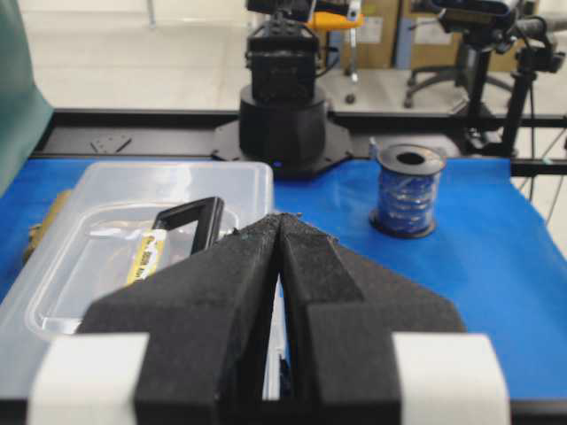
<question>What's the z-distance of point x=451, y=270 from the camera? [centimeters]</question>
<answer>11.8 centimeters</answer>
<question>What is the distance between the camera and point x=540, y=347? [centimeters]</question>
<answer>8.7 centimeters</answer>
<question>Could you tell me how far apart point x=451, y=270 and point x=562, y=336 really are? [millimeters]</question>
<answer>32 millimeters</answer>
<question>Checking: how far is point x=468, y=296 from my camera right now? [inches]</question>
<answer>4.3 inches</answer>
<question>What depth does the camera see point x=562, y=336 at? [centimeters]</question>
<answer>8.8 centimeters</answer>
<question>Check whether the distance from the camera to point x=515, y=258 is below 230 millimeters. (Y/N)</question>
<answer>N</answer>
